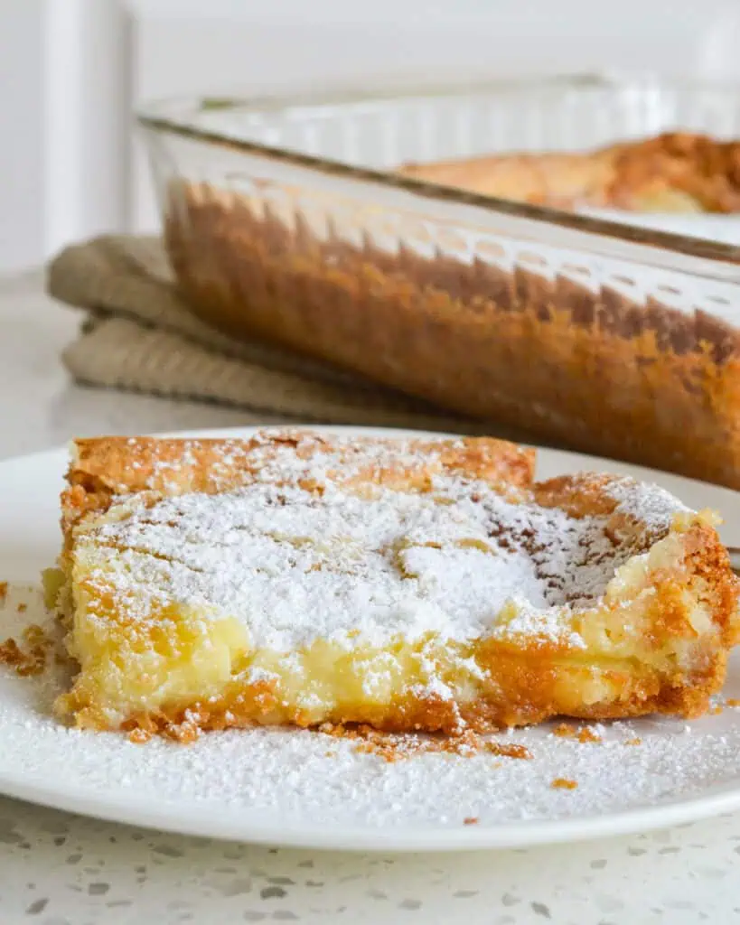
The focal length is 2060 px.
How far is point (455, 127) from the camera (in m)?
0.771
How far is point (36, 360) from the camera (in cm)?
64.4
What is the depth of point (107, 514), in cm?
39.5
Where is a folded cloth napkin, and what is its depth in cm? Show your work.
Location: (205, 354)
Opposite edges: (46, 284), (523, 435)
Size in the image = √((523 − 46)² + (435 − 284)²) = 500 px
True size ≈ 14.5 cm
Depth = focal length × true size / size in the image = 2060 × 14.5 / 500 = 59.7 cm
